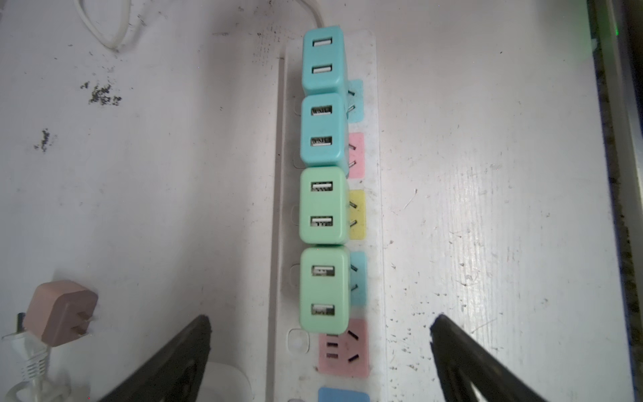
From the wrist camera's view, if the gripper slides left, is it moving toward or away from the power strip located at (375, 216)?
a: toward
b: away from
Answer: b: away from
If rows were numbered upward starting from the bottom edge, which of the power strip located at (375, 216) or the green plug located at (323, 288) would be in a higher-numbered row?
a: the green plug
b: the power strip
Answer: b: the power strip
